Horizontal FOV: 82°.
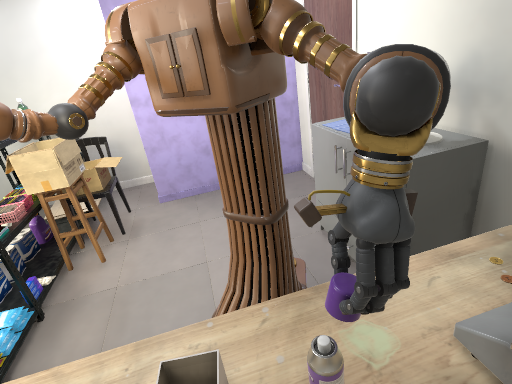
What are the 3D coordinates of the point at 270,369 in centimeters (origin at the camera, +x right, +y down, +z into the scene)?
(2.5, 30.1, 50.3)

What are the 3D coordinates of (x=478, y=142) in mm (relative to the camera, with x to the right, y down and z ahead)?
(953, -212, 1271)

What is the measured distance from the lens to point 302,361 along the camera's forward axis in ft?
1.666

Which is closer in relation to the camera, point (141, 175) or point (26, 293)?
point (26, 293)

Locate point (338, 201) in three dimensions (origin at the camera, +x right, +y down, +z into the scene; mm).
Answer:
(96, 11, 344)

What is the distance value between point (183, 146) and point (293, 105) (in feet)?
4.152

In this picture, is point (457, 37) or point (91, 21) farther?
point (91, 21)

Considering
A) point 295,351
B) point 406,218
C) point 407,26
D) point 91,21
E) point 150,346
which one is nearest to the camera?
point 406,218

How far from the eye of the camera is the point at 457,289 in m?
0.599

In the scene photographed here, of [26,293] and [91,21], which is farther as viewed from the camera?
[91,21]

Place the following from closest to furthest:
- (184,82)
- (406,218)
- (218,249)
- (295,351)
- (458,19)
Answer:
(406,218) < (295,351) < (184,82) < (458,19) < (218,249)

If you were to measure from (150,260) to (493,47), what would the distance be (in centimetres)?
236.8

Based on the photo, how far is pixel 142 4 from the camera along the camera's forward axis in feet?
2.648

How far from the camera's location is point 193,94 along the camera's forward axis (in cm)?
84.3

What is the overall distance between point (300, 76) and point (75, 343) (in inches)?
112.34

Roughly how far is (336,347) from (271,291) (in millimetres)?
909

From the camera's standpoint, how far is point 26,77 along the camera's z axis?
3.160 metres

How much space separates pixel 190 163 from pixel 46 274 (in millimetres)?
1599

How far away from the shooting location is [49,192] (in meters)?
2.088

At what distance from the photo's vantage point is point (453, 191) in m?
1.338

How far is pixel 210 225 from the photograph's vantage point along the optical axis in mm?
2666

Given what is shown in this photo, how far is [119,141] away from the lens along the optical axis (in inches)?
143.04

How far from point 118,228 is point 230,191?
2109mm
